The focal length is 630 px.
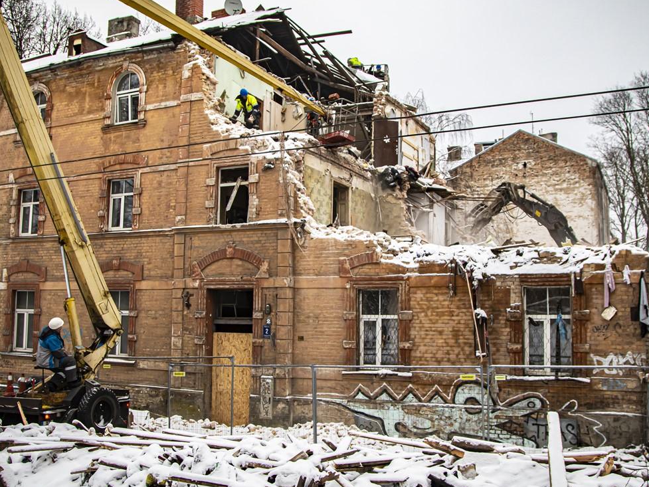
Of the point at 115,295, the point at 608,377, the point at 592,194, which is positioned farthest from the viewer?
the point at 592,194

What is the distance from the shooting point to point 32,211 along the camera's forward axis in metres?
21.0

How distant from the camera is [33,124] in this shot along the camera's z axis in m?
12.9

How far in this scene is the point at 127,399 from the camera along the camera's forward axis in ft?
43.0

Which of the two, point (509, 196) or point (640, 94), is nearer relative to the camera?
point (509, 196)

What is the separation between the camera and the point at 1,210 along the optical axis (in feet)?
70.5

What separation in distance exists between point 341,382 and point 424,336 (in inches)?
91.9

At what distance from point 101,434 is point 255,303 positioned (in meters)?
5.83

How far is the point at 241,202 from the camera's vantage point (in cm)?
1767

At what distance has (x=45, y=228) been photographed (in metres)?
20.3

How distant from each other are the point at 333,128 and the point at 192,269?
279 inches

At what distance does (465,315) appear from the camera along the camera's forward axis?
14.5 m

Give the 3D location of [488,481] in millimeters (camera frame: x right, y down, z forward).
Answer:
(2037, 2949, 7905)

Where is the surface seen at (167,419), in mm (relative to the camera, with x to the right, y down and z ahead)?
(-3918, 4395, 15917)

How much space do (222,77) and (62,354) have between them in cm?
982

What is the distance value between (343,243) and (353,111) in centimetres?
865

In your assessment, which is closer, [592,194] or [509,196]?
[509,196]

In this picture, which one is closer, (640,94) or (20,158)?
(20,158)

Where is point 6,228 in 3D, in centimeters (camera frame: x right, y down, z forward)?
(-1064, -52, 2125)

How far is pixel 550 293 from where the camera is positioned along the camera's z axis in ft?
46.3

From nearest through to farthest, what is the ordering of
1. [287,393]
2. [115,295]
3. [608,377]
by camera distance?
[608,377] < [287,393] < [115,295]

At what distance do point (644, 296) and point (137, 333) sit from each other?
511 inches

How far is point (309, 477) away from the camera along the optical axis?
780 cm
